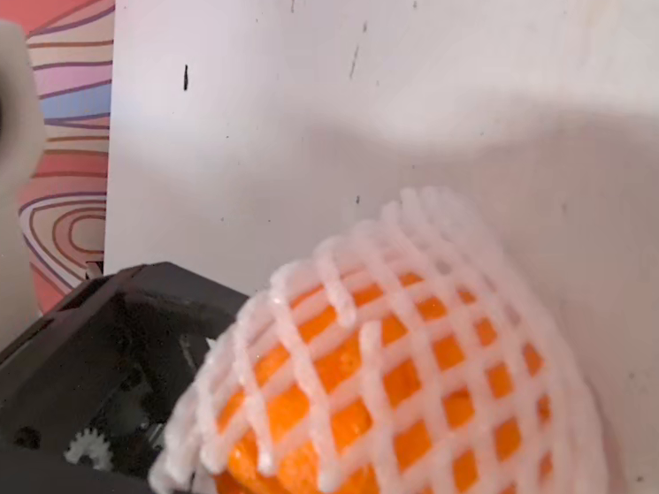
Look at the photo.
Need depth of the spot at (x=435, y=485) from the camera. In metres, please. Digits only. 0.101
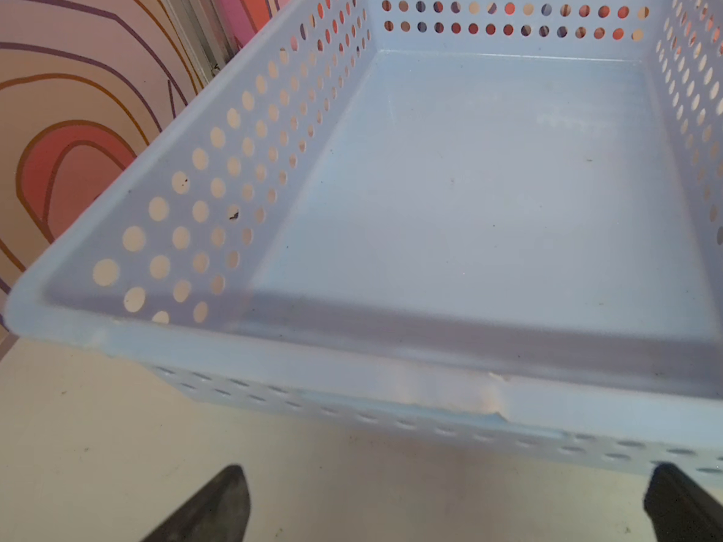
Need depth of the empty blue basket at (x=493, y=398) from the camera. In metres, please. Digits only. 0.092
